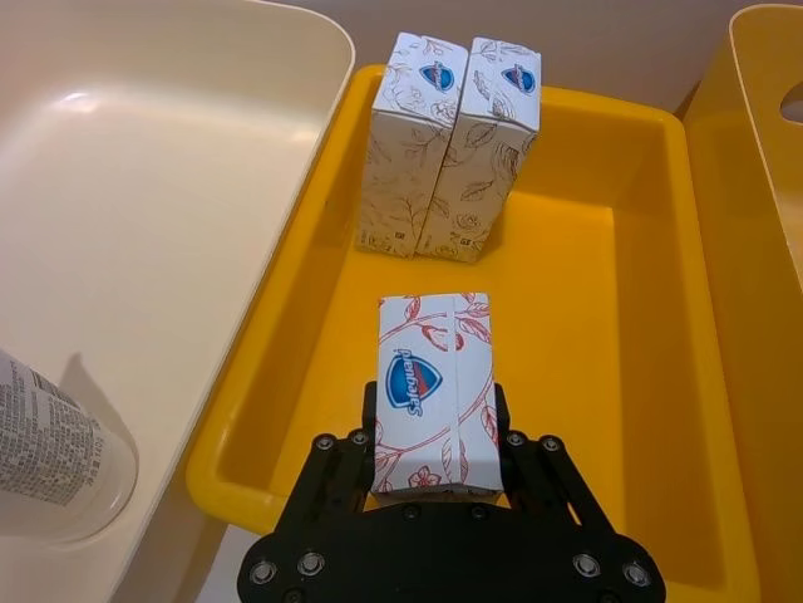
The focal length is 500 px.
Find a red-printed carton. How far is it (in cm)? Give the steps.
Location: (436, 358)
Opposite edges: (434, 295), (437, 492)
Size in the image = √((437 − 434)² + (492 − 295)²) = 197 px
Physical size ≈ 5.8 cm
Distance from the camera = focal length × physical size ÷ size in the image = 500 × 5.8 ÷ 197 = 14.7 cm
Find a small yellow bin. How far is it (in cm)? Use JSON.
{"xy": [571, 315], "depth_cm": 27.6}
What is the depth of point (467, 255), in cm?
28.1
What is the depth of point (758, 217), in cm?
17.6
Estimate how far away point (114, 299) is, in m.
0.27
